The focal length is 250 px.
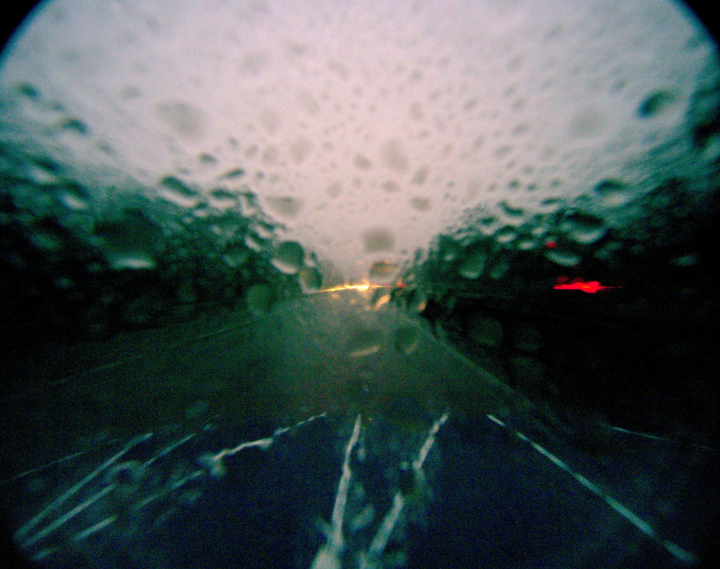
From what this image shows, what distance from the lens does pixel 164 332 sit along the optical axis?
10528 millimetres

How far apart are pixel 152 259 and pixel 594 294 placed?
181 ft

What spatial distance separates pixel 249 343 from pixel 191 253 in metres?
50.4

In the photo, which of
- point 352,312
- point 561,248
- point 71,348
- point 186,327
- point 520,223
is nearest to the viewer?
point 352,312

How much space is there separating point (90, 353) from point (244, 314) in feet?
30.7

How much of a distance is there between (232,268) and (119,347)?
129 feet

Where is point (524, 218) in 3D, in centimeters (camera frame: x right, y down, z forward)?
(5033, -2114, 7798)

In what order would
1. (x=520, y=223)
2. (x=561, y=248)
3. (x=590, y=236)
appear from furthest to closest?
(x=520, y=223)
(x=590, y=236)
(x=561, y=248)

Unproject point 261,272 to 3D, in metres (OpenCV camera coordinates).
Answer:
(-19.37, -2.94, 48.96)

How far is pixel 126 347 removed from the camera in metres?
7.70

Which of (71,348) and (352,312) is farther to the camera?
(71,348)

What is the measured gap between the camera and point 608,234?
44197 millimetres

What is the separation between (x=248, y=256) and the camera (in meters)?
52.2

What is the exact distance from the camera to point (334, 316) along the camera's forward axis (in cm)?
1409

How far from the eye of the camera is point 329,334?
344 inches

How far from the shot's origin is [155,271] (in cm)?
4249

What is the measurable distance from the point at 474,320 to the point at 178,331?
1211 centimetres

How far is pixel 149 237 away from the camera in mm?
43555

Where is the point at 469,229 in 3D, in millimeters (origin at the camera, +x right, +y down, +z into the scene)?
(28806, -15601, 67721)

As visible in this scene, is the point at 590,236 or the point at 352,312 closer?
the point at 352,312

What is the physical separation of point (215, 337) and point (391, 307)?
38.3 feet

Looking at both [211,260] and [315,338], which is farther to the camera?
[211,260]

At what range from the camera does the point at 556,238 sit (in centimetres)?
4095
